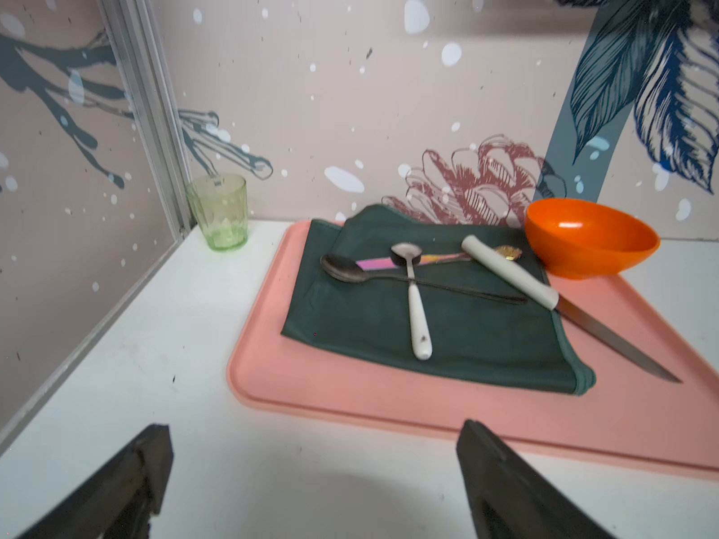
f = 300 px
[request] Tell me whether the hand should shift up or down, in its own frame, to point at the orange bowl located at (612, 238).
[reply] down
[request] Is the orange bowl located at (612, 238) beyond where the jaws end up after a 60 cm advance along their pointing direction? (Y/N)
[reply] N.
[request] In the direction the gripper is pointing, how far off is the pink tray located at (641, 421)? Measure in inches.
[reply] 3.2
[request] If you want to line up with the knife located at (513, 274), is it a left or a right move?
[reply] right
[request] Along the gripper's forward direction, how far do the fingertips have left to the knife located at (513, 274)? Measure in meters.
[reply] 0.219
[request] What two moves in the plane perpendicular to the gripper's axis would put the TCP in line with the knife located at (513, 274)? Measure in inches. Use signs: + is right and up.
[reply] 8.3, -2.6
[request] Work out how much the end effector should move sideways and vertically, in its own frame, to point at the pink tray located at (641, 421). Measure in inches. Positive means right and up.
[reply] 9.2, -4.1
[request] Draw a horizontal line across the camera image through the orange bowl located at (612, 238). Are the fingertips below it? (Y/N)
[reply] Y.
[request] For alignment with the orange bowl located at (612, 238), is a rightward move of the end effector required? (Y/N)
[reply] Y.
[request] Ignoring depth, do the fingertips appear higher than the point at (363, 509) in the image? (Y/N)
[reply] Y.
